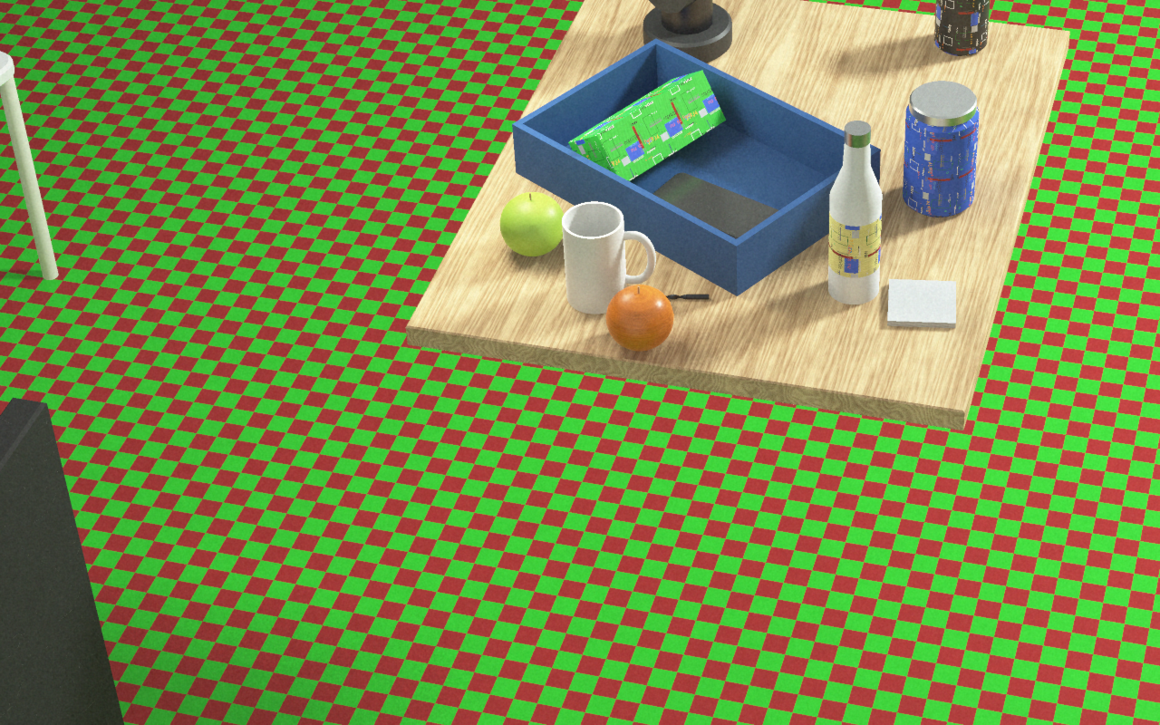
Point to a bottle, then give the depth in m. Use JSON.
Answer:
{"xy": [855, 222], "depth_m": 2.928}

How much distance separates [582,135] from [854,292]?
42.1 centimetres

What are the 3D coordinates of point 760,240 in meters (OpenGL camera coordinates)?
(0.213, 0.144, -3.012)

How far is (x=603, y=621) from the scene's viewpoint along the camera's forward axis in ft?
12.794

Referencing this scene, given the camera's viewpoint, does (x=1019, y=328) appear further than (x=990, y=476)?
Yes

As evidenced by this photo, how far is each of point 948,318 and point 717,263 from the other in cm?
28.0

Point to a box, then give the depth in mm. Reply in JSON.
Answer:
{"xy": [652, 127], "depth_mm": 3176}

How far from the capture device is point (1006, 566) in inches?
155.40

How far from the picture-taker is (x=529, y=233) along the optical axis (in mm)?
3058

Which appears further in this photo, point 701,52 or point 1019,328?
point 1019,328

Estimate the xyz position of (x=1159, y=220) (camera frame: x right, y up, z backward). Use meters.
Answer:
(1.045, 0.256, -4.603)

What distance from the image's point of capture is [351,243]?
466.9 centimetres

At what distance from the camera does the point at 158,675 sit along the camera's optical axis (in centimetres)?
385.7

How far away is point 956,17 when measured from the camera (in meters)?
3.355

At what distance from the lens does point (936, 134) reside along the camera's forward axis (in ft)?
9.985

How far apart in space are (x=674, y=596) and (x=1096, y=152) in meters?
1.394

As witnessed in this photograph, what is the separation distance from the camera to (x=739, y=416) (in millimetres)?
4248

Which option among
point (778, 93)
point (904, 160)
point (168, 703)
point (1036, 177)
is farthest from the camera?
point (1036, 177)

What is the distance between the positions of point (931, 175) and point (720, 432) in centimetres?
120.2
